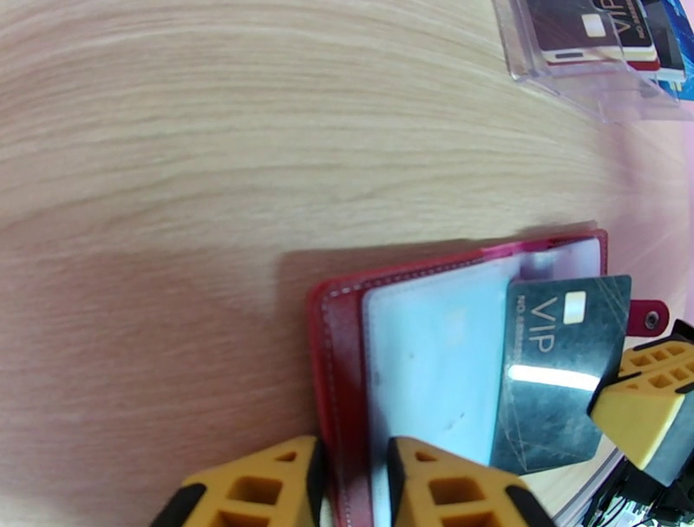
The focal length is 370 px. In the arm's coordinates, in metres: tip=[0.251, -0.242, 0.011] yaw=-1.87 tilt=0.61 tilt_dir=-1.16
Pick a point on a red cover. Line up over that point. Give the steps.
Red cover: at (337, 389)
Going straight down, the gripper lands at: (357, 449)
Error right in the picture ≈ -0.006 m
Error up in the picture ≈ 0.020 m
Picture right, in the arm's axes = (cos(yaw), sin(yaw)) = (cos(-1.87), sin(-1.87)) = (-0.295, -0.956)
Picture up, in the arm's axes = (-sin(yaw), cos(yaw)) = (0.956, -0.295)
Move = error right × picture right + error up × picture up = -0.006 × (-0.295, -0.956) + 0.020 × (0.956, -0.295) = (0.021, 0.000) m
Goal = tip + move = (0.251, -0.242) + (0.021, 0.000) = (0.272, -0.242) m
Distance to move = √(0.021² + 0.000²) = 0.021 m
Lined up before moving (within 0.02 m)? 0.021 ≥ 0.02, so no
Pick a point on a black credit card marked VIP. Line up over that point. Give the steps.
Black credit card marked VIP: at (554, 374)
Going straight down, the gripper lands at: (357, 449)
Error right in the picture ≈ 0.075 m
Error up in the picture ≈ 0.009 m
Picture right, in the arm's axes = (cos(yaw), sin(yaw)) = (cos(-1.87), sin(-1.87)) = (-0.295, -0.956)
Picture up, in the arm's axes = (-sin(yaw), cos(yaw)) = (0.956, -0.295)
Move = error right × picture right + error up × picture up = 0.075 × (-0.295, -0.956) + 0.009 × (0.956, -0.295) = (-0.014, -0.074) m
Goal = tip + move = (0.251, -0.242) + (-0.014, -0.074) = (0.237, -0.316) m
Distance to move = √((-0.014)² + (-0.074)²) = 0.075 m
Lined up before moving (within 0.02 m)? 0.075 ≥ 0.02, so no
